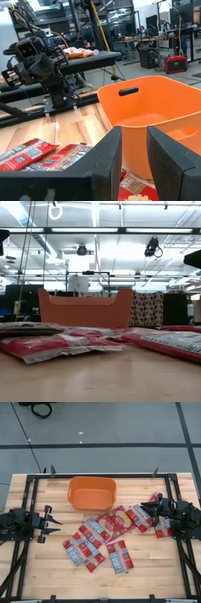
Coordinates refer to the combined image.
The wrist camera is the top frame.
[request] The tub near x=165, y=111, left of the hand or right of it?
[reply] right
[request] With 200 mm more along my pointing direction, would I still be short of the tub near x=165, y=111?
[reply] yep
